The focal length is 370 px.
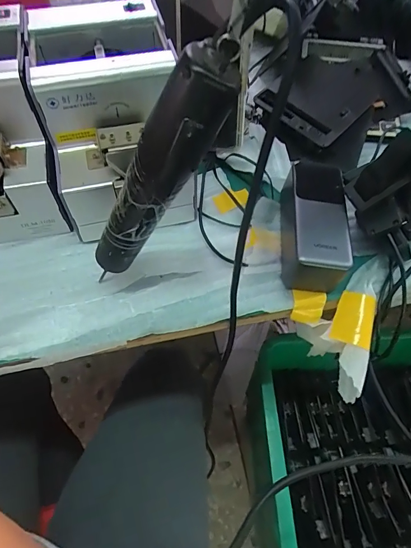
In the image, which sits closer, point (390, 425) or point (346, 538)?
point (346, 538)

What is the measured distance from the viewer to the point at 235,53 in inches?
7.39

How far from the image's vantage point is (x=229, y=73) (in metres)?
0.196

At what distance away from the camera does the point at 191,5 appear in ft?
1.249

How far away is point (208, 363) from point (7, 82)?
0.853 meters

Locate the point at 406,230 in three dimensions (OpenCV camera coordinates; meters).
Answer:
(0.201, -0.044, 0.372)

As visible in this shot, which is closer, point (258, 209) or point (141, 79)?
point (141, 79)

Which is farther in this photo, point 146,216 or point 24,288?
point 24,288

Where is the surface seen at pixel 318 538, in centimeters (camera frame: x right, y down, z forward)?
(17.3, 40.6, 57.3)

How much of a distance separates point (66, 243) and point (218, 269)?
16.1 cm

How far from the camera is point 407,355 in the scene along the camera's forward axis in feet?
2.202

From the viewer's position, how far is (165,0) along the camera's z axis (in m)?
0.350

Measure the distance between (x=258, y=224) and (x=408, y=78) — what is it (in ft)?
0.986

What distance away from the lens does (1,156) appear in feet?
1.113

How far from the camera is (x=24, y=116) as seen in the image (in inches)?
13.67

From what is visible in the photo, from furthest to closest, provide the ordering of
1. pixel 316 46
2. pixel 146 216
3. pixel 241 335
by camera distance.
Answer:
pixel 241 335 → pixel 316 46 → pixel 146 216

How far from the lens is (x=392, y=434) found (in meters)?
0.666

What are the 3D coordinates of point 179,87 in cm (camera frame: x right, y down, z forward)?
(-1.4, -9.9, 19.8)

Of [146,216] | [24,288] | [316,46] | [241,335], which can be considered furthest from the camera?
[241,335]

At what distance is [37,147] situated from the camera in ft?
1.164

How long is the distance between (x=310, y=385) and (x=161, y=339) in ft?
1.479

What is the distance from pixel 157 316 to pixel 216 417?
2.387 feet

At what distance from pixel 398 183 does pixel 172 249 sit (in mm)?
223
